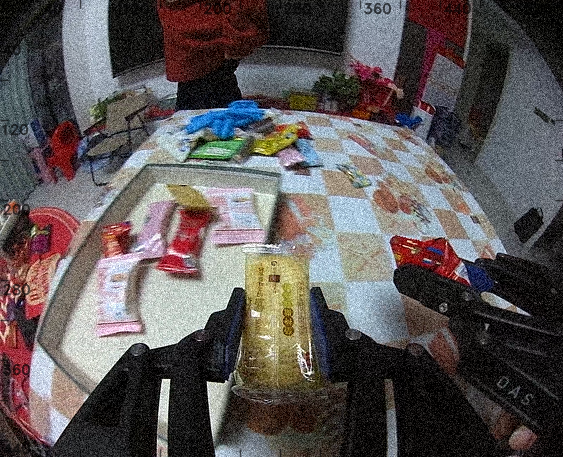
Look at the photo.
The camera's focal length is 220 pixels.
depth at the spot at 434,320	17 cm
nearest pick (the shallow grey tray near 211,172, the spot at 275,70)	the shallow grey tray near 211,172
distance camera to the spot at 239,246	22 cm
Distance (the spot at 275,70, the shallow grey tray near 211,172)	148 cm
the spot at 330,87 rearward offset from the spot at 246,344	97 cm
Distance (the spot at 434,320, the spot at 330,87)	138 cm
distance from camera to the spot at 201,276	20 cm
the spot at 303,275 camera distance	12 cm
